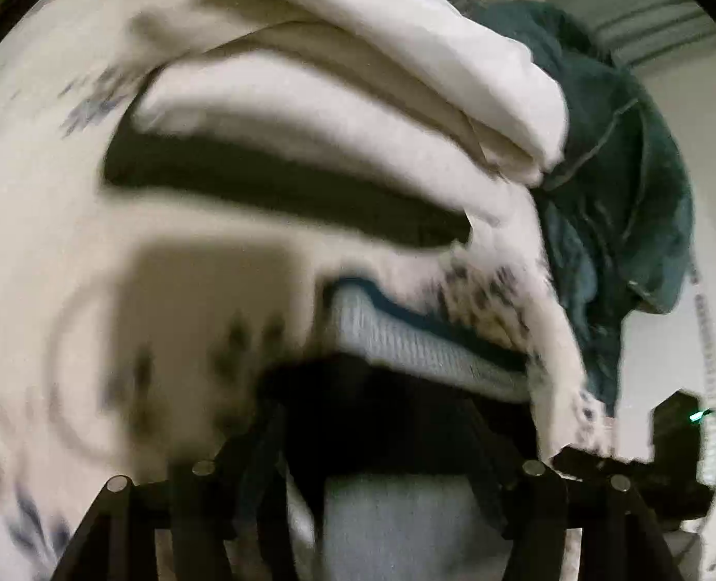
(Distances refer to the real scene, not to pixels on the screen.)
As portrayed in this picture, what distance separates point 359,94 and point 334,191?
2.81 inches

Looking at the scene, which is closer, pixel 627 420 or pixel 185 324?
pixel 185 324

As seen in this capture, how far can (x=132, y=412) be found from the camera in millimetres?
119

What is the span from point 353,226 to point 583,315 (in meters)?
0.454

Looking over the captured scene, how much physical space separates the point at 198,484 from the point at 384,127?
0.571 ft

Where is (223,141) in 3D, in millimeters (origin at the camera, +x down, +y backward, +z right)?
(-81, -144, -72)

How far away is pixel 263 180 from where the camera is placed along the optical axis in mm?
175

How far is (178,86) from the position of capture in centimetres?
11.3

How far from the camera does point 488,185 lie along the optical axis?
215mm

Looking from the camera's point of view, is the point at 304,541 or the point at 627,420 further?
the point at 627,420

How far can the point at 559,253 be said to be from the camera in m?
0.424

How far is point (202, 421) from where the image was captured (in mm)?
139

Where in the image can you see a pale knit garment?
[416,347]

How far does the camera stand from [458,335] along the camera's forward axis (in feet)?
0.778

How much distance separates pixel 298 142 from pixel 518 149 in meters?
0.137

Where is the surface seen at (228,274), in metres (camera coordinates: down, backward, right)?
(-0.011, -0.175, -0.076)

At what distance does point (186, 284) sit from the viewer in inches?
6.24

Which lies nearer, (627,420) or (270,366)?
(270,366)
